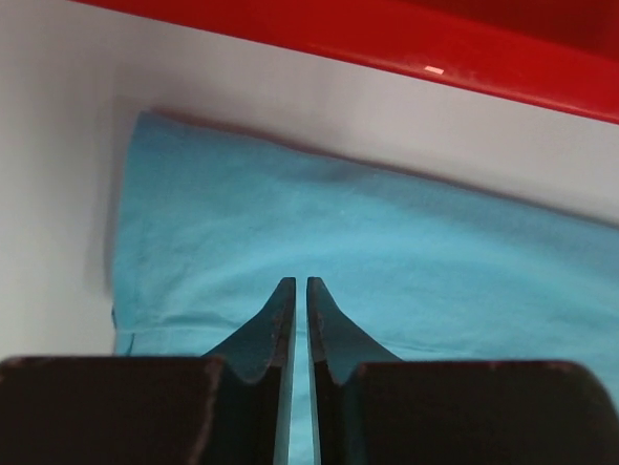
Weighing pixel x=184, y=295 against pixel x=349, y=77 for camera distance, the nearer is pixel x=349, y=77.
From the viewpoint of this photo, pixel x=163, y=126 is 0.16 m away.
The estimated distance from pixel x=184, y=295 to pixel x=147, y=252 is 0.03 m.
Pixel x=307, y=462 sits 0.25 m from the camera.
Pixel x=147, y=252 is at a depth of 0.18 m.
